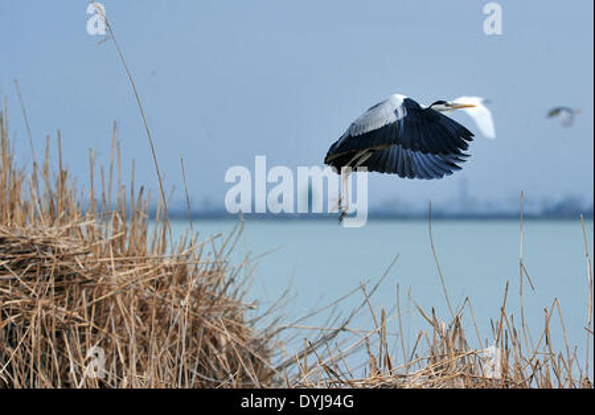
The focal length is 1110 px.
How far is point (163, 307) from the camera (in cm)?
550.3
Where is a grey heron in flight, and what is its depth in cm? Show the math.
Position in the image: (402, 142)
Endpoints: (324, 157), (468, 130)
Apparent size = √((468 − 324)² + (157 − 130)²) = 147 px
Actual size ≈ 64.0 cm
Distance = focal length × actual size ÷ apparent size = 1110 × 64.0 ÷ 147 = 483.3 cm
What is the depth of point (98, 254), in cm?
545.6
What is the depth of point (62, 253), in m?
5.300
